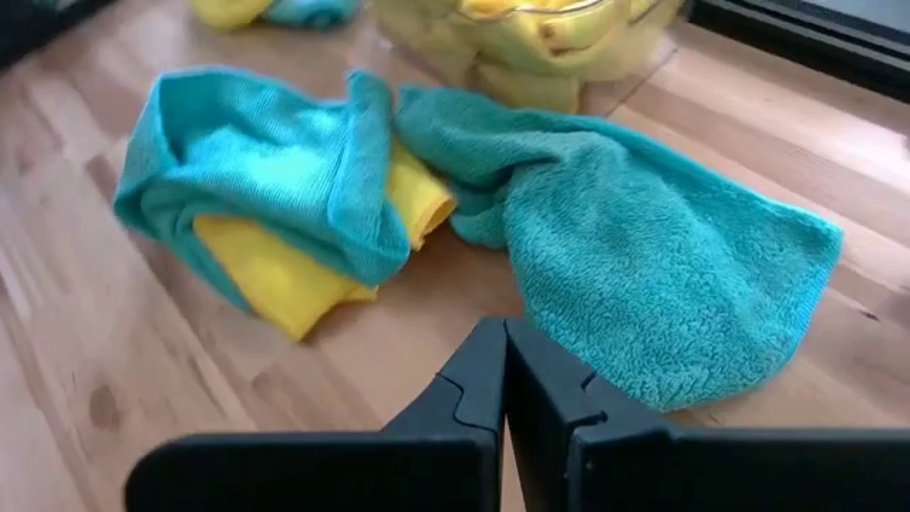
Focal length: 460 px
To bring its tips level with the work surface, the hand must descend 0.14 m.
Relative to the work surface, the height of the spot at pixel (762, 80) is 0.00 m.
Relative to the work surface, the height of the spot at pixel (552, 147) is 0.06 m.
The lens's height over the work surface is 0.25 m.
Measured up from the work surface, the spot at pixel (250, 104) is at 0.04 m.
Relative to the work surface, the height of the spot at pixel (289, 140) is 0.03 m.
